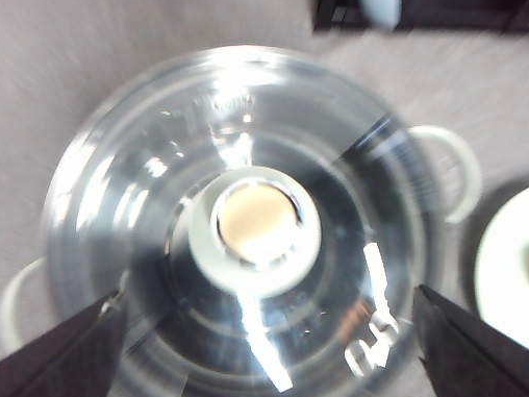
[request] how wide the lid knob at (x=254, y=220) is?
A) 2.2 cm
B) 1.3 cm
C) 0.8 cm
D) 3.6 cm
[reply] D
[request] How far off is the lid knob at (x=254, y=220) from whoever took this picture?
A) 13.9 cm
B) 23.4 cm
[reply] B
